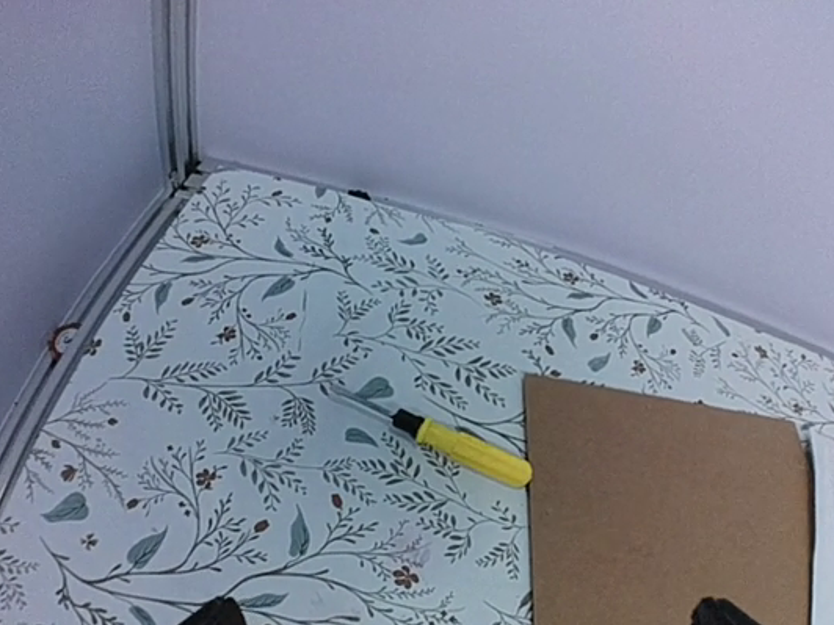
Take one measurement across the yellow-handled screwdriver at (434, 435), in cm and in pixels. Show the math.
Actual size: about 15.2 cm
Edges: (328, 386), (528, 479)
Size in the image = sqrt((528 - 328)^2 + (479 - 386)^2) = 221 px
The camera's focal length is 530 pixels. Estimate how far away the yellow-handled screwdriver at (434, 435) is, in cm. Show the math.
Depth = focal length * actual size / size in the image = 530 * 15.2 / 221 = 36.5 cm
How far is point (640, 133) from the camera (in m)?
0.428
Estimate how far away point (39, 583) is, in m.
0.229
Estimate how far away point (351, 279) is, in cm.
42.9
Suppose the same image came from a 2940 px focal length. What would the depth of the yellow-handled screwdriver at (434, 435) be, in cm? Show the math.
Depth = focal length * actual size / size in the image = 2940 * 15.2 / 221 = 202.2 cm
